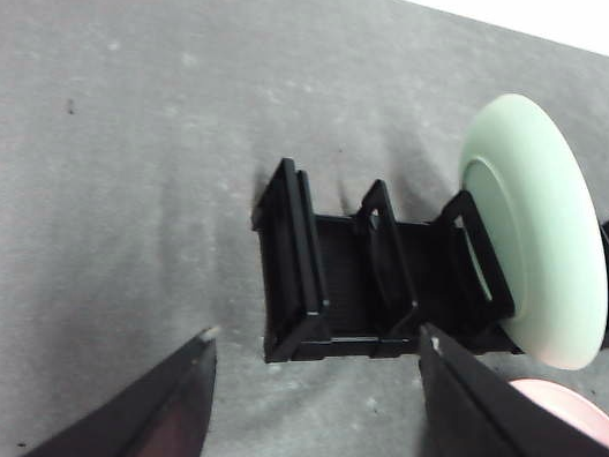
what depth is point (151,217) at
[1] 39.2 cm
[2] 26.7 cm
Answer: [1] 39.2 cm
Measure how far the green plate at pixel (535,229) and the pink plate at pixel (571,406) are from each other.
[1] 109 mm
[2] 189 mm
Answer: [2] 189 mm
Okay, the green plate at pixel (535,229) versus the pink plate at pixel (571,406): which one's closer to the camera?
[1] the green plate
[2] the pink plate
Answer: [1] the green plate
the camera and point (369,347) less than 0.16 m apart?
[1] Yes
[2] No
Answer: [2] No
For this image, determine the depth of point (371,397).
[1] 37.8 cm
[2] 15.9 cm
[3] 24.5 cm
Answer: [1] 37.8 cm
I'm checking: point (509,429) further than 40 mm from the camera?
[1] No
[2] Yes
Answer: [2] Yes
